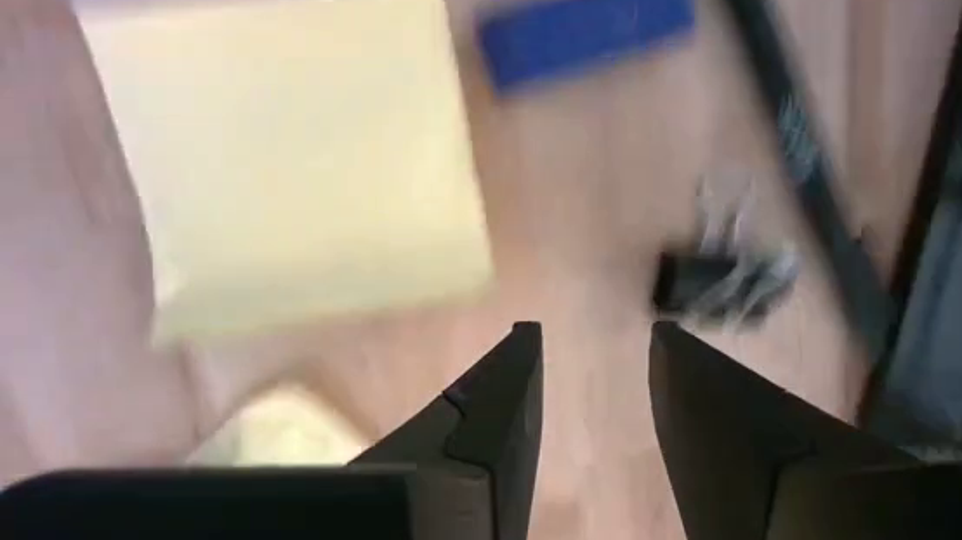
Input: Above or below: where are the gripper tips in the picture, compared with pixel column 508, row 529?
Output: In the picture, the gripper tips are above pixel column 508, row 529.
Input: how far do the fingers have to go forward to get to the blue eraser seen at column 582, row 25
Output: The forward distance from the fingertips along the gripper's axis to the blue eraser seen at column 582, row 25 is 4.2 cm.
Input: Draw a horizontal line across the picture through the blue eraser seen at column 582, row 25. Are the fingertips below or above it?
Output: The fingertips appear below the blue eraser seen at column 582, row 25 in the picture.
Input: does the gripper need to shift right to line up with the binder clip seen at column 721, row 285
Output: Yes.
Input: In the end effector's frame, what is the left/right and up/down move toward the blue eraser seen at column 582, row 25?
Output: The sideways and vertical offset from the gripper's axis to the blue eraser seen at column 582, row 25 is 0.4 cm to the left and 6.0 cm up.
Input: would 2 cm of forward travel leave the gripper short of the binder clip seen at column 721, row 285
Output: Yes.
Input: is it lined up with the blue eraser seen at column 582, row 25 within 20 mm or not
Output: No.
